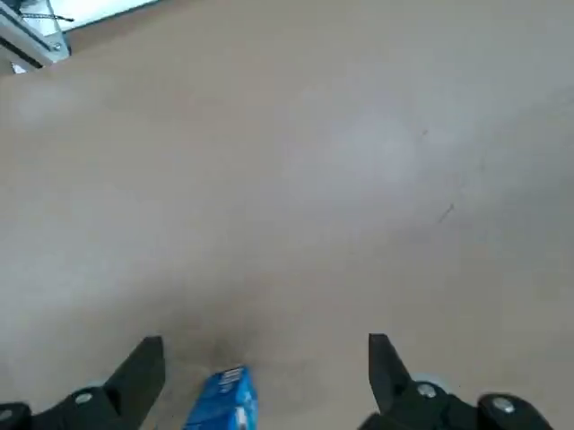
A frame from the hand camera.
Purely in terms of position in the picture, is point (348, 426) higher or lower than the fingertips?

lower

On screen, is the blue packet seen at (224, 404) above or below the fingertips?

below

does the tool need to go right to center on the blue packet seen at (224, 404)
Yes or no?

no

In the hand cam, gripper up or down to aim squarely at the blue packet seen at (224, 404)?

down

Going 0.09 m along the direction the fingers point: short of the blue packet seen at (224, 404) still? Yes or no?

yes

